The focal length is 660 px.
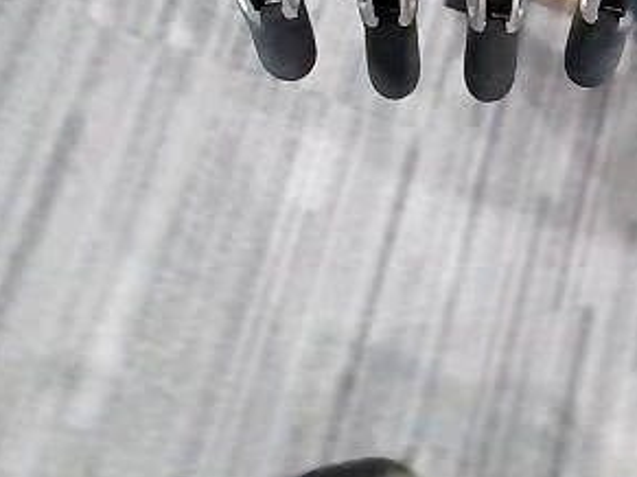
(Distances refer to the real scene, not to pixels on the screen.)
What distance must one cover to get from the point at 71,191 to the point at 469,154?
1.155 feet

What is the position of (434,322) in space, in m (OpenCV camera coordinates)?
(0.106, 0.077, 0.596)

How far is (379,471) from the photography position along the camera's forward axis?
574 mm

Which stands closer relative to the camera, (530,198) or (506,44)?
(506,44)

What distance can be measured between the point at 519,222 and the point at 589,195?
7.6 cm

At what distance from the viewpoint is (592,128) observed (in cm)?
61.2

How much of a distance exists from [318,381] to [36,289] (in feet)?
0.811

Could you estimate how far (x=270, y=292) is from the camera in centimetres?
60.7

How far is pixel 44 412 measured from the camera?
0.603m

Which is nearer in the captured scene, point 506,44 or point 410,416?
point 506,44

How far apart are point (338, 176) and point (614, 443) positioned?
1.181 ft

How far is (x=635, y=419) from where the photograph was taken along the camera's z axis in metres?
0.579

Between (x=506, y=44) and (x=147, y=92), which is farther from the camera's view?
(x=147, y=92)

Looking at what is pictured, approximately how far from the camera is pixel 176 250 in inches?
24.33

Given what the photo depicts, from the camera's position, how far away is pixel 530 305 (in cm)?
59.6

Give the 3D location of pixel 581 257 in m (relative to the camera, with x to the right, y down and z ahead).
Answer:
(0.251, 0.018, 0.599)

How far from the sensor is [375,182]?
24.22 inches

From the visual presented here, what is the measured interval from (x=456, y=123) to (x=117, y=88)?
1.002 feet

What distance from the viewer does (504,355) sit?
590 mm

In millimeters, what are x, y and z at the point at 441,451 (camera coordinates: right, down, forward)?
(109, 191, 580)

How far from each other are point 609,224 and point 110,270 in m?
0.455
